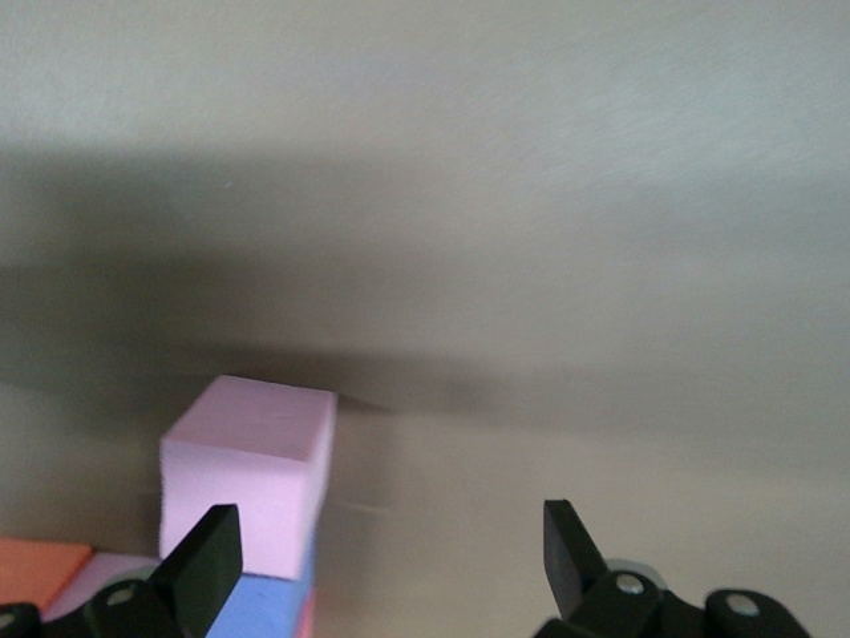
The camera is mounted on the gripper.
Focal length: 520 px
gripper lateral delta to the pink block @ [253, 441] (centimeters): left by 6.1
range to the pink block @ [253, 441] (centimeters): 21.1
